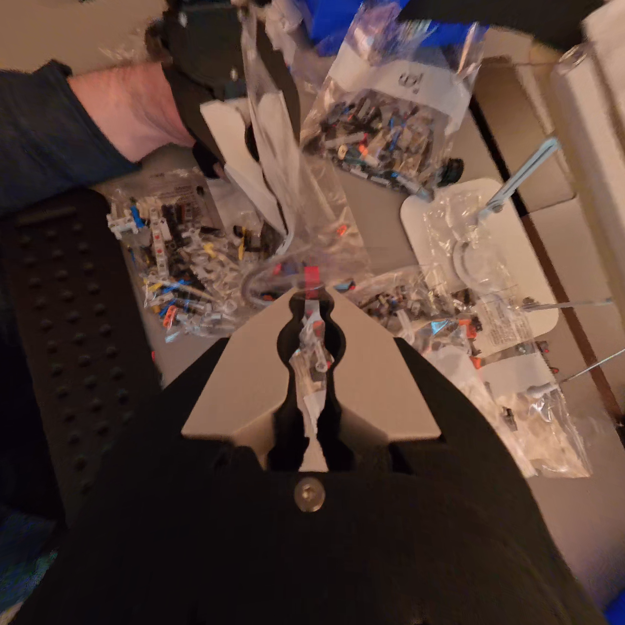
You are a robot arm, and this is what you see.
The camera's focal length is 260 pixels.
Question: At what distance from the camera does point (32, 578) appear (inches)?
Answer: It's about 12.5 in away.

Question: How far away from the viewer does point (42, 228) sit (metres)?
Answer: I'd say 0.258 m.

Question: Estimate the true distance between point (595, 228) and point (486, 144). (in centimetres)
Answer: Roughly 28.1 cm in a straight line.

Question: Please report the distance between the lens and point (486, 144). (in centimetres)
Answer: The depth is 39.0 cm.

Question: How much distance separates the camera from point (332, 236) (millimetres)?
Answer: Point (332, 236) sits about 315 mm away.

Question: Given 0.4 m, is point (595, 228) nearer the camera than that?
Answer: yes

